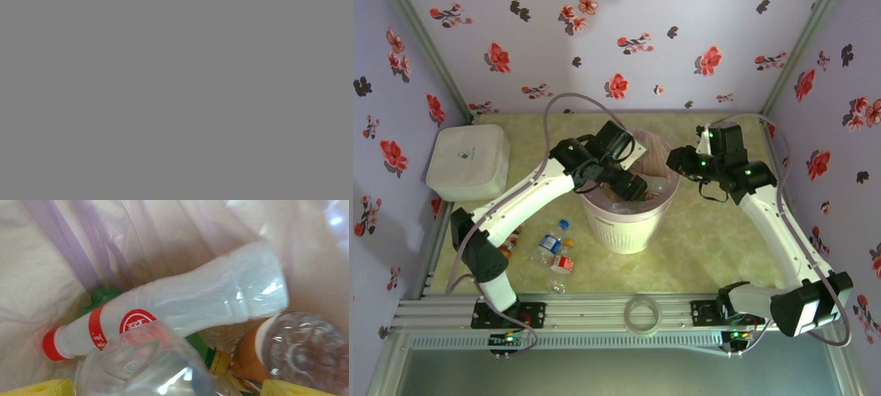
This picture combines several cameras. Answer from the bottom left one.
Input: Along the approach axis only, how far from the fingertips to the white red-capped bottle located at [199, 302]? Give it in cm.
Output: 6.2 centimetres.
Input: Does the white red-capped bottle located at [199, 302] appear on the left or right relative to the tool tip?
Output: Right.
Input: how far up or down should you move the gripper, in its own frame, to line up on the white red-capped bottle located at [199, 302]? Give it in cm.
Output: Up 0.2 centimetres.
